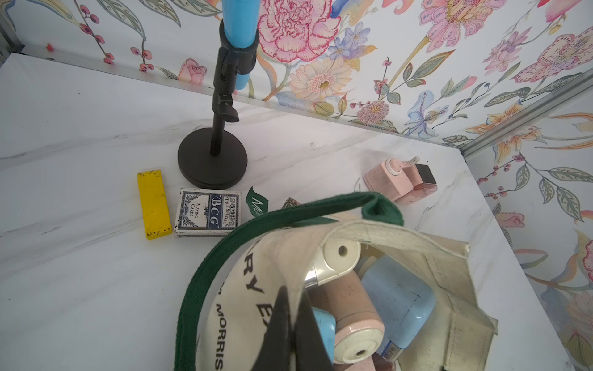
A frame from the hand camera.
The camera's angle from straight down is 35 deg.
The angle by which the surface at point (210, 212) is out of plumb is 89 deg.
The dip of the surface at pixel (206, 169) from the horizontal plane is 6 deg.
